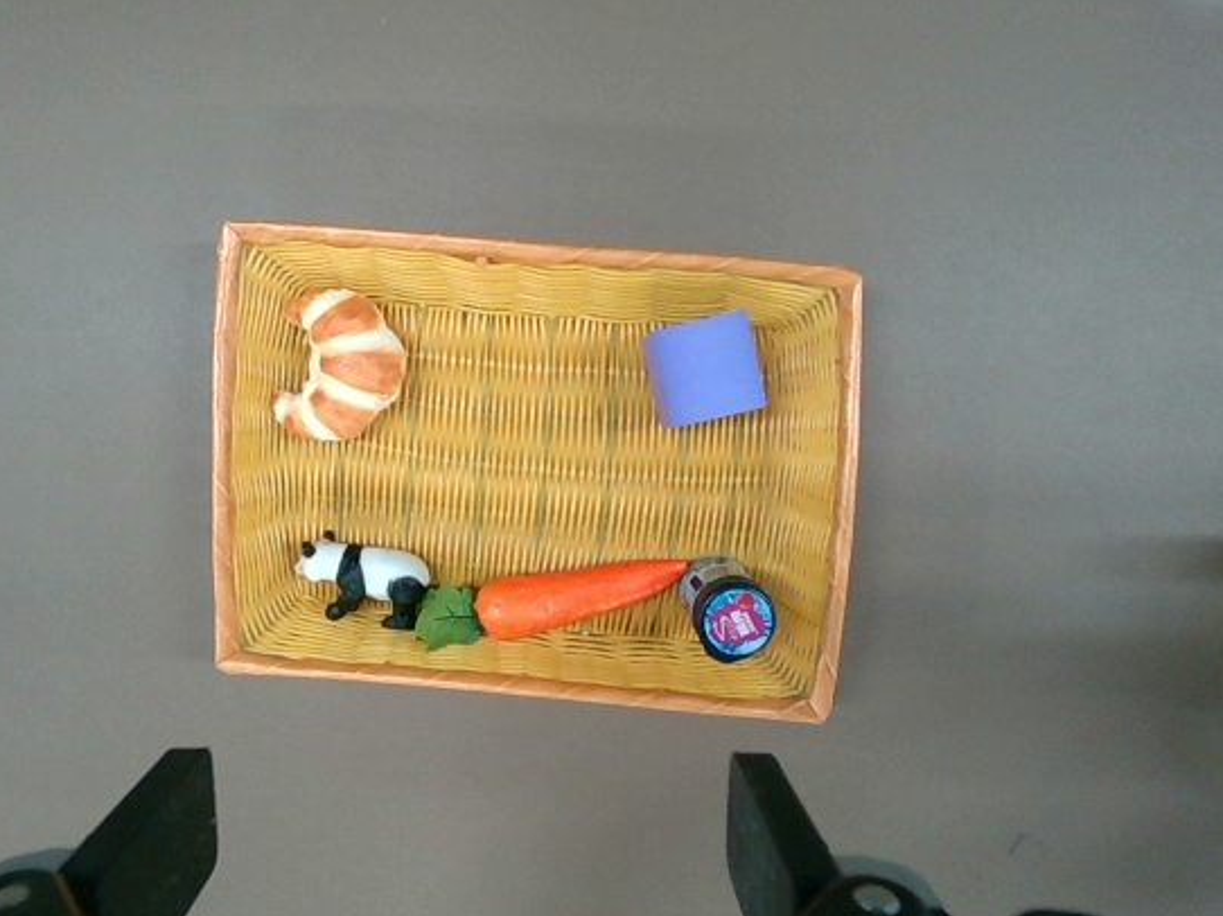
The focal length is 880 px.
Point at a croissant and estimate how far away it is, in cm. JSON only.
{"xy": [355, 362], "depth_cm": 55.2}
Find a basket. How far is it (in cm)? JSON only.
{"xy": [522, 454], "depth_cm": 60.0}
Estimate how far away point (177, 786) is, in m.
0.135
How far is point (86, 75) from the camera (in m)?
0.588
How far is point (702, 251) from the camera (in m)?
0.587
